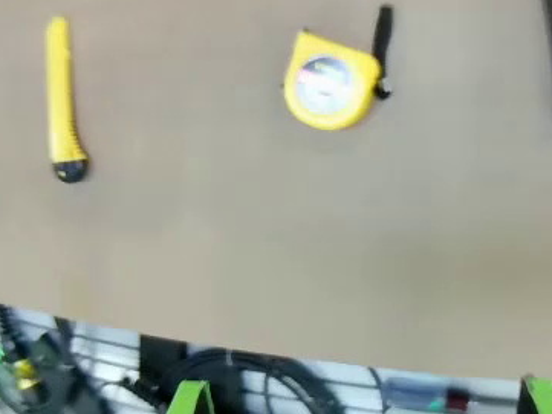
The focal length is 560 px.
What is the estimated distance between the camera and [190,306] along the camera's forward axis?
1.638 ft

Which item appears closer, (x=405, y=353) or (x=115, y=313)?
(x=405, y=353)

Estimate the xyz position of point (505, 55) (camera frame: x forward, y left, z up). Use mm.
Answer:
(333, -147, 100)

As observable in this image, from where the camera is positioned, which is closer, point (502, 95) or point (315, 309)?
point (502, 95)

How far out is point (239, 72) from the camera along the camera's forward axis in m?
0.426

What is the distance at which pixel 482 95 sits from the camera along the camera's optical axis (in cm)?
34.6

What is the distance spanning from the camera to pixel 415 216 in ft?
1.261

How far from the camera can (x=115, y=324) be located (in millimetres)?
549

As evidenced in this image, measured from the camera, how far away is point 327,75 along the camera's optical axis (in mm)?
382

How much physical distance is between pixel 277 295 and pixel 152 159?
16.2cm

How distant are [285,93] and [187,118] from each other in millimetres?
98

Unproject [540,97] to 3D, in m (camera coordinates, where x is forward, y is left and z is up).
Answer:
(0.328, -0.169, 0.073)

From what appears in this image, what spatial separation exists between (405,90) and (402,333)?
18.1 cm

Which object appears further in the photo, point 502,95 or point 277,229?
point 277,229

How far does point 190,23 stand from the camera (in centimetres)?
43.9

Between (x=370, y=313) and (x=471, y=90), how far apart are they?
0.183 metres

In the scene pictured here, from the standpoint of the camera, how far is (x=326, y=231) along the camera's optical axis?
0.419 m

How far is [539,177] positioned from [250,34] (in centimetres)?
23.7

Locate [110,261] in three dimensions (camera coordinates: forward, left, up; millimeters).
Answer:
(536, 164, -53)

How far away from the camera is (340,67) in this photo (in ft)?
1.237

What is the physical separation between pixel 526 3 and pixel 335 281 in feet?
0.809
